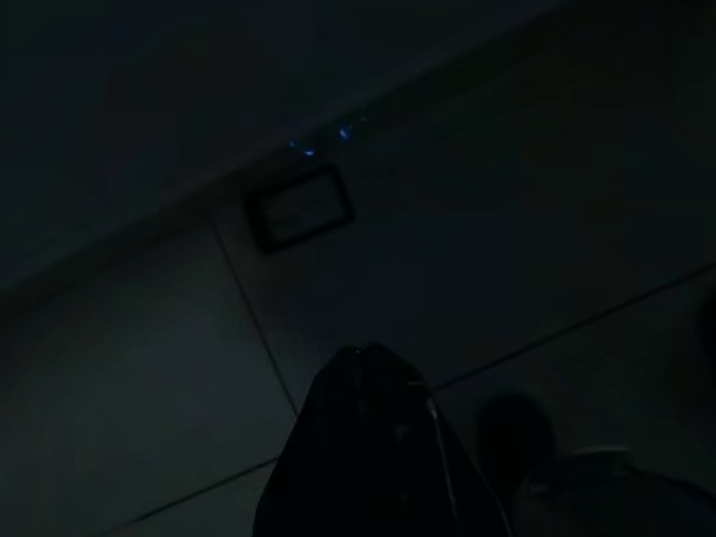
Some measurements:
What's the distance from my viewpoint to point (360,128)? 62.2 cm
Estimate the true distance between point (289,376) and point (109,228). 22.5 cm
how far away is point (109,228) from the camera in this shot 57.2 cm
Give an estimate of the distance between point (263,359) and point (619,418). 35.0 cm
Camera distance of point (263,359)? 65.3 cm
how about point (687,348), is it farther than 30 cm from the camera
Reply YES or NO. YES
Judging from the image, how far is point (687,348) from point (360,128)? 37.5 cm
How far away does point (23,290) sit from the point where this was shot? 62.4 cm
